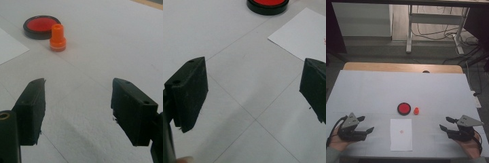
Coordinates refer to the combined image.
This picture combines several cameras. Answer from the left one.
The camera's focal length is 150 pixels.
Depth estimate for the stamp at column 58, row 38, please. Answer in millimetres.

220 mm

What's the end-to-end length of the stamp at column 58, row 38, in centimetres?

4.1 cm

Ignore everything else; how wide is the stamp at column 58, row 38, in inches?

0.9 in

